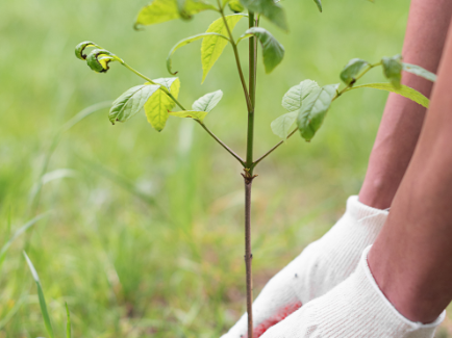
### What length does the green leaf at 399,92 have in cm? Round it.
At full length, the green leaf at 399,92 measures close to 5 cm.

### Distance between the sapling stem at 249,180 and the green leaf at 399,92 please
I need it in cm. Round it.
The real-world distance between the sapling stem at 249,180 and the green leaf at 399,92 is approximately 12 cm.

